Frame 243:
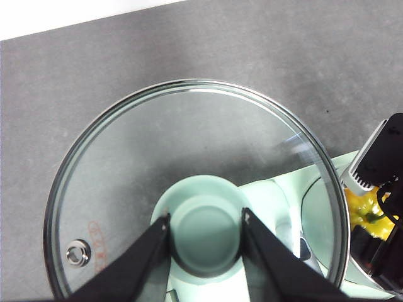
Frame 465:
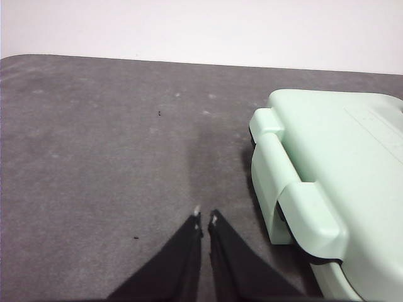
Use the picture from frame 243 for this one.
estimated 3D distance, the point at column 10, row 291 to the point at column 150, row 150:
0.375 metres
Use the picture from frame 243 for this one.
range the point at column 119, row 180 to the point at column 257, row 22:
0.491 metres
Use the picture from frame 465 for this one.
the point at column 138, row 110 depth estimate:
0.458 metres
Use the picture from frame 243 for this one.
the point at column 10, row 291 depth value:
0.387 metres
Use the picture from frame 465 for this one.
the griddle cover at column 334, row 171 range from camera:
0.212 metres
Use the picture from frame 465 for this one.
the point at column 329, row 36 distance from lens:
0.682 metres
